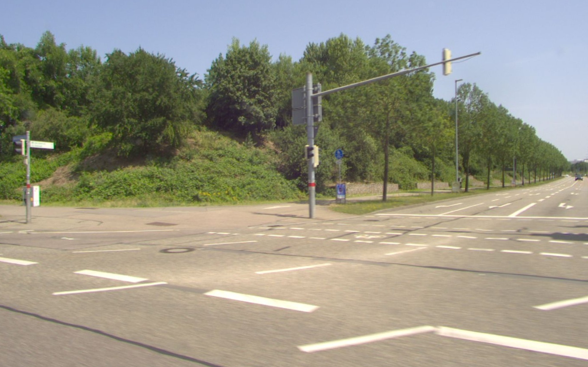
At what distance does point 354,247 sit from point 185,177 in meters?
20.4

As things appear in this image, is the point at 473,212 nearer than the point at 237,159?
Yes

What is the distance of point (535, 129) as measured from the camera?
7270 centimetres

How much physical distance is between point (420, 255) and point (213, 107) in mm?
36825

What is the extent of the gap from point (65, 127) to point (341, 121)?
76.4 ft

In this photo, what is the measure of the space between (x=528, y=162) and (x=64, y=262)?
7724cm

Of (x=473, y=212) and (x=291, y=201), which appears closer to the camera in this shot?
(x=473, y=212)

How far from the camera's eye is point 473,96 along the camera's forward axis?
42.9m

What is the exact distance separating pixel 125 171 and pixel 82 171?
4.25 m

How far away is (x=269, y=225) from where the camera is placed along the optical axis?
15746 mm

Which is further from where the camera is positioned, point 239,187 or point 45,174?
point 45,174

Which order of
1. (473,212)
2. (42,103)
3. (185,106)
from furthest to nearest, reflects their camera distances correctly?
(42,103)
(185,106)
(473,212)

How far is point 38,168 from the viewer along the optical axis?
32.0 m

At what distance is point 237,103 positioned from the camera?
130 feet

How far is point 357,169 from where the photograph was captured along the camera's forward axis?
151 ft

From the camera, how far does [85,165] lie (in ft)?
104

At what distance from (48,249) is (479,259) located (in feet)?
30.8

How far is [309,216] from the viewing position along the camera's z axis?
1912cm

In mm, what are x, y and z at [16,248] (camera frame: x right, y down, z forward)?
(-6678, 1496, 10147)

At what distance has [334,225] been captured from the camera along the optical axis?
1501 cm

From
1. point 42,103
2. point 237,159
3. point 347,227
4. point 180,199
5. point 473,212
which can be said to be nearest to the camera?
point 347,227

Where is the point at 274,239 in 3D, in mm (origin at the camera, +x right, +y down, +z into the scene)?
(-530, 1435, 11231)

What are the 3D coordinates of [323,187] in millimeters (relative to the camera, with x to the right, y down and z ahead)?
(2426, 348, 35180)
